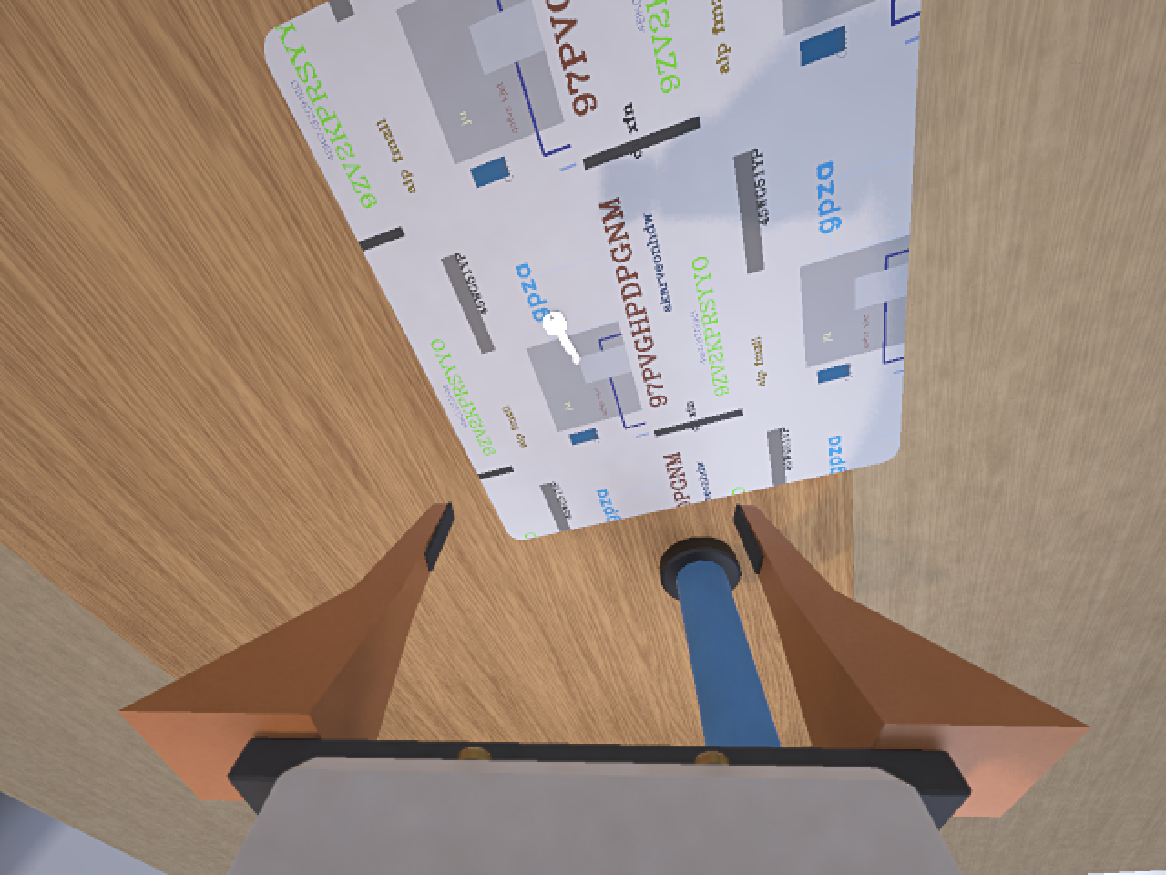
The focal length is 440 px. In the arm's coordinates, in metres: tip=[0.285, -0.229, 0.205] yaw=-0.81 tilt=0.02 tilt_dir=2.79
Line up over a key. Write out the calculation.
Key: pixel (560, 329)
Spot straight below the gripper: (598, 305)
Gap right in the picture ≈ -0.032 m
Gap up in the picture ≈ -0.019 m
Picture right, in the arm's axes = (cos(yaw), sin(yaw)) = (cos(-0.81), sin(-0.81)) = (0.689, -0.724)
Picture up, in the arm's axes = (-sin(yaw), cos(yaw)) = (0.724, 0.689)
Move = gap right · picture right + gap up · picture up = -0.032 · (0.689, -0.724) + (-0.019) · (0.724, 0.689) = (-0.036, 0.010) m
New position = tip + move = (0.285, -0.229) + (-0.036, 0.010) = (0.249, -0.219) m
Distance to move = √((-0.036)² + 0.010²) = 0.037 m
Lined up before moving (within 0.02 m)? 0.037 ≥ 0.02, so no
